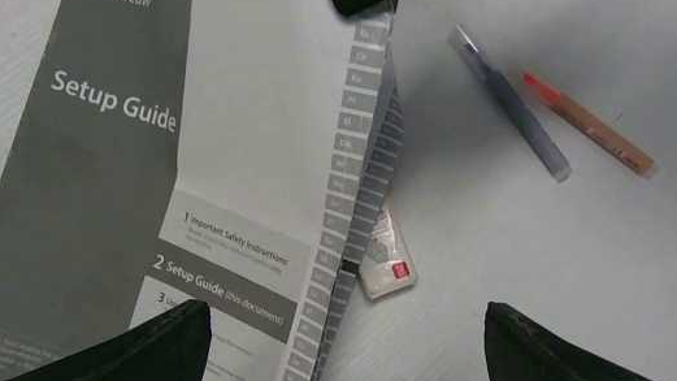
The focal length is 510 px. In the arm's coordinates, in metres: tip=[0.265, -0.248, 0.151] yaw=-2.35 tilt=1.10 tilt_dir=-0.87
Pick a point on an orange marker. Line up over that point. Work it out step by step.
Orange marker: pixel (564, 107)
Spot straight below the gripper: (322, 330)
Offset right in the image ≈ 0.160 m
Offset up in the image ≈ 0.150 m
Image right, in the arm's axes = (cos(yaw), sin(yaw)) = (cos(-2.35), sin(-2.35)) = (-0.703, -0.711)
Image up, in the arm's axes = (-sin(yaw), cos(yaw)) = (0.711, -0.703)
Move = offset right × image right + offset up × image up = 0.160 × (-0.703, -0.711) + 0.150 × (0.711, -0.703) = (-0.006, -0.219) m
New position = tip + move = (0.265, -0.248) + (-0.006, -0.219) = (0.259, -0.467) m
Length of the move = √((-0.006)² + (-0.219)²) = 0.219 m
Lined up before moving (within 0.02 m)? 0.219 ≥ 0.02, so no
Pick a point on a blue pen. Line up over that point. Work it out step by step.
Blue pen: pixel (533, 133)
Spot straight below the gripper: (322, 330)
Offset right in the image ≈ 0.137 m
Offset up in the image ≈ 0.129 m
Image right, in the arm's axes = (cos(yaw), sin(yaw)) = (cos(-2.35), sin(-2.35)) = (-0.703, -0.711)
Image up, in the arm's axes = (-sin(yaw), cos(yaw)) = (0.711, -0.703)
Move = offset right × image right + offset up × image up = 0.137 × (-0.703, -0.711) + 0.129 × (0.711, -0.703) = (-0.005, -0.188) m
New position = tip + move = (0.265, -0.248) + (-0.005, -0.188) = (0.260, -0.436) m
Length of the move = √((-0.005)² + (-0.188)²) = 0.188 m
Lined up before moving (within 0.02 m)? 0.188 ≥ 0.02, so no
